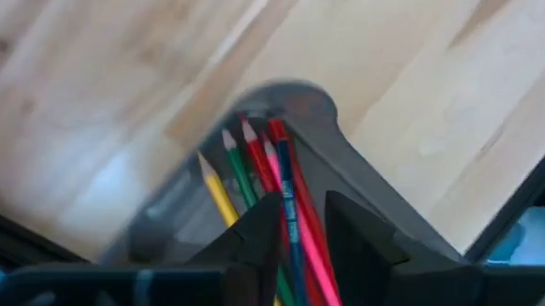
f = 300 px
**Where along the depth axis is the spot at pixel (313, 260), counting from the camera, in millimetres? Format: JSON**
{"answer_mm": 170}

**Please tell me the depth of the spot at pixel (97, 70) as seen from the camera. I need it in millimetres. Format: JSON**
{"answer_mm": 152}

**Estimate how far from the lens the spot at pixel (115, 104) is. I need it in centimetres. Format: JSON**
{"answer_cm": 15.7}

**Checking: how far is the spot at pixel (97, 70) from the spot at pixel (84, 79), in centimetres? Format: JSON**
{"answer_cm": 0.8}

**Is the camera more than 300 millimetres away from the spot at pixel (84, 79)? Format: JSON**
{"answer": false}

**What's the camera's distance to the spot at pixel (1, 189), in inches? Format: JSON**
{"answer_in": 6.0}

